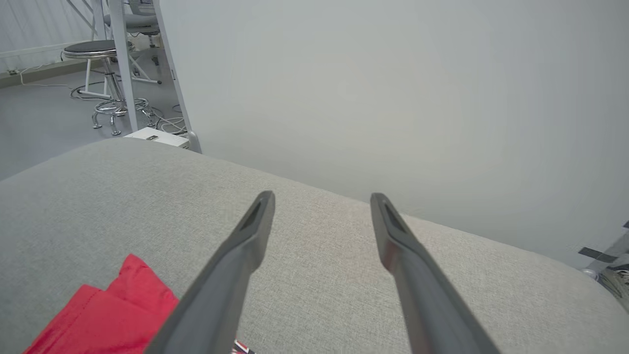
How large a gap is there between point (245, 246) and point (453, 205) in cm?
59.4

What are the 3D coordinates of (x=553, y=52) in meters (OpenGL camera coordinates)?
(0.367, 0.190, -0.347)

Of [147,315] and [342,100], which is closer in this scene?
[147,315]

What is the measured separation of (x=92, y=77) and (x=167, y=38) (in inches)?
92.03

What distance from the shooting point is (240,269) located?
0.240 feet

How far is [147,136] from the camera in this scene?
101.5 cm

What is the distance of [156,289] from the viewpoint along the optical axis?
25.1 cm

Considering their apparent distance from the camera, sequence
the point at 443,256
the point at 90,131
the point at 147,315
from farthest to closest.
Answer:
1. the point at 90,131
2. the point at 443,256
3. the point at 147,315

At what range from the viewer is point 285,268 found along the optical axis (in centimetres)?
31.1

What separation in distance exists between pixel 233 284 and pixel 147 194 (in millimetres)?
431

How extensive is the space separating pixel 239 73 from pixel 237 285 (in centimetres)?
67.8

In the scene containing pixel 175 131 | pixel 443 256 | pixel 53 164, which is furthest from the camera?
pixel 175 131

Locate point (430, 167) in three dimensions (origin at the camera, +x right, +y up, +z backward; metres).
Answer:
(0.261, 0.020, -0.533)

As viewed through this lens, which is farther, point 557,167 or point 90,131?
point 90,131

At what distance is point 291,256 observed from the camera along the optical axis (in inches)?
12.88

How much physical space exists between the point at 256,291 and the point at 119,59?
1311 millimetres

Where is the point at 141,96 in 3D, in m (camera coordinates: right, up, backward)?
(-1.386, 0.654, -1.921)

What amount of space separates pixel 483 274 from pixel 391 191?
0.984ft

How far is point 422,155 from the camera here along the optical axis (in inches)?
20.82

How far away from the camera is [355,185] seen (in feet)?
2.16

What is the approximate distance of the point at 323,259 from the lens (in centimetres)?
32.7

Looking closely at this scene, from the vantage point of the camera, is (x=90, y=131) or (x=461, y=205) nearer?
(x=461, y=205)

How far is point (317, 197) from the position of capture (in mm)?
448
